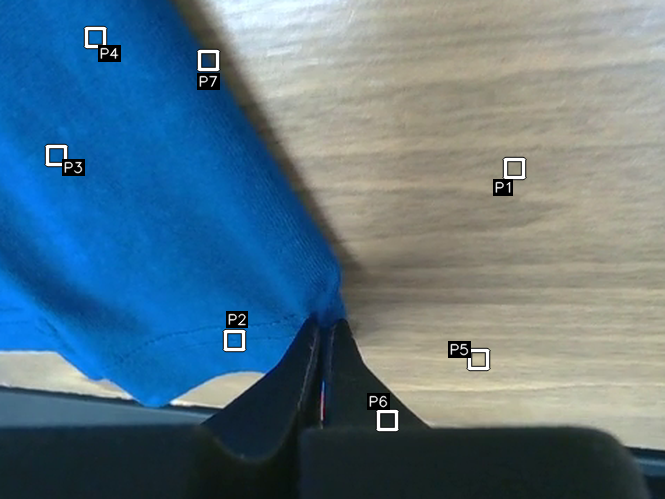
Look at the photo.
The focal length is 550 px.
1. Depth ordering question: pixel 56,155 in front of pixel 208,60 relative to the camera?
No.
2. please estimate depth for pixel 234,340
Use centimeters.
Approx. 16.9 cm.
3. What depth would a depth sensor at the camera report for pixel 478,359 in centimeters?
Approx. 15.9 cm.
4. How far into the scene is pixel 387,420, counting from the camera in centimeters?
Approx. 8.1 cm.
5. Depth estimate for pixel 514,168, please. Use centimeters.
Approx. 10.4 cm.
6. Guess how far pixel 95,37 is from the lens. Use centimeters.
Approx. 9.9 cm.
